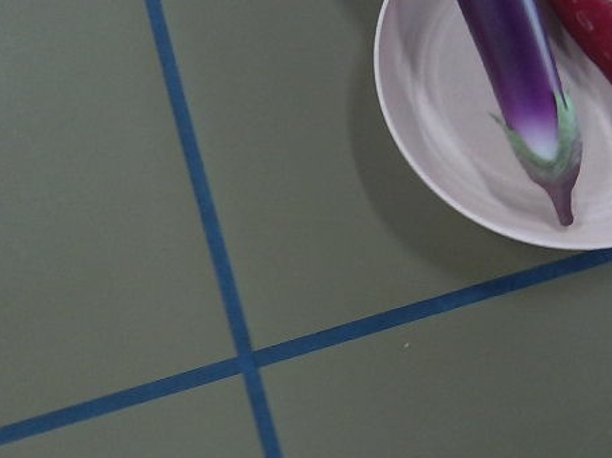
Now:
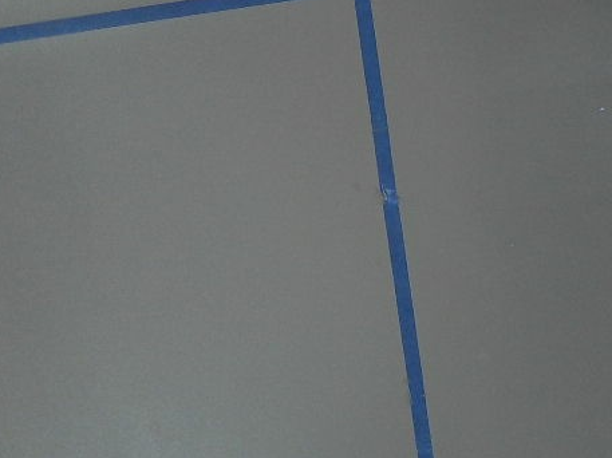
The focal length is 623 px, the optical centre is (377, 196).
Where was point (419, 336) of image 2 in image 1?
out of view
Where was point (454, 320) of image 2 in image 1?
out of view
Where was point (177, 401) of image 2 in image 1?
out of view
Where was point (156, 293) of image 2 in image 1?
out of view
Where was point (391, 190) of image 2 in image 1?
out of view
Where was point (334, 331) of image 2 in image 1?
out of view
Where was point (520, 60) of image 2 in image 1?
[431, 423]
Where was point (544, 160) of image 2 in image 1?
out of view
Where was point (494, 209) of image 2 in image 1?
out of view
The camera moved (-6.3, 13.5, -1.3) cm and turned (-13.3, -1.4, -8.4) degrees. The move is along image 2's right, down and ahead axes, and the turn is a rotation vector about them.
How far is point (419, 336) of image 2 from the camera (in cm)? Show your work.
In image 1: out of view, so can't triangulate
Estimated depth ~ 40.1 cm
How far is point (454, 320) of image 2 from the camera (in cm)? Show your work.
In image 1: out of view, so can't triangulate
Estimated depth ~ 40.1 cm
